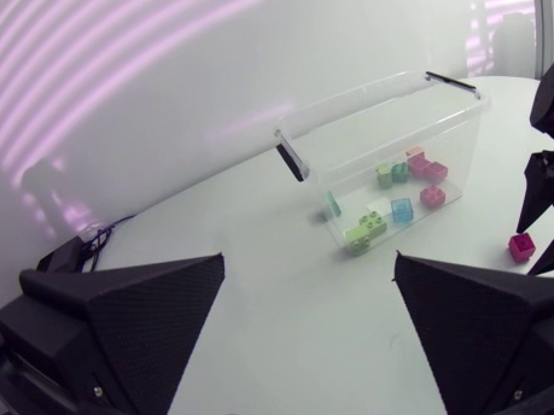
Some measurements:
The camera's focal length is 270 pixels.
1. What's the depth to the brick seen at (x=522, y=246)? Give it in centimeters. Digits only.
25.6
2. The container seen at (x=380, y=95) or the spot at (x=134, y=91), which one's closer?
container seen at (x=380, y=95)
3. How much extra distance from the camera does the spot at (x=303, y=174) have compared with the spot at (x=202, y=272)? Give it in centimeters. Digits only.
20.1
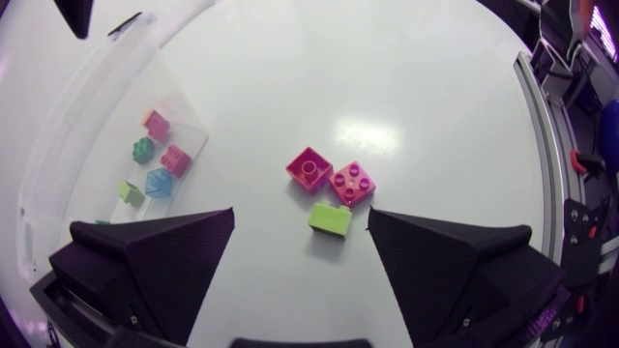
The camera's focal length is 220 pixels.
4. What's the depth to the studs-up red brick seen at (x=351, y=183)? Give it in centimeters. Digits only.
19.0
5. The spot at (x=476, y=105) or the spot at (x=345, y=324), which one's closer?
spot at (x=345, y=324)
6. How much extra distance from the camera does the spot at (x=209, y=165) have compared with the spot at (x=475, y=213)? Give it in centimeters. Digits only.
9.1
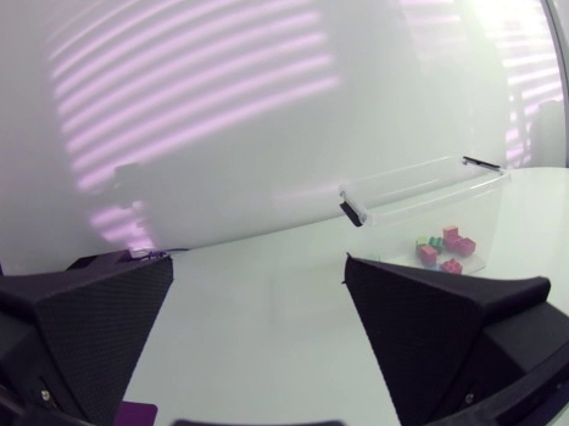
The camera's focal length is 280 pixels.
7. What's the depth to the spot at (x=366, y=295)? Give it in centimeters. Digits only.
9.2
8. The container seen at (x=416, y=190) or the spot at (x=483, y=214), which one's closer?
spot at (x=483, y=214)
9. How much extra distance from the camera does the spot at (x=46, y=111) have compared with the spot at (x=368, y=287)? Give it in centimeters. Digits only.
56.2
